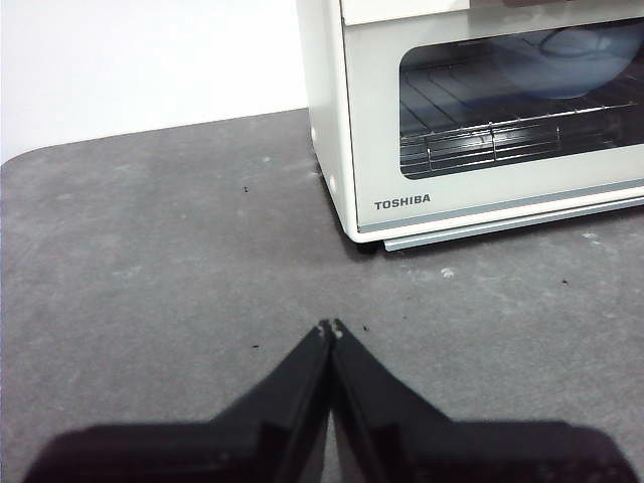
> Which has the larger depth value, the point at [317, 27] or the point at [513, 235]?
The point at [513, 235]
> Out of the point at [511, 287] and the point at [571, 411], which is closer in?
The point at [571, 411]
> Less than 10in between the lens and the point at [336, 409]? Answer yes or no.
Yes
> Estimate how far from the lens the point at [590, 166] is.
13.5in
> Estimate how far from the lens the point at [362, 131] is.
11.7in
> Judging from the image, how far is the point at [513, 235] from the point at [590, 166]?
3.0in
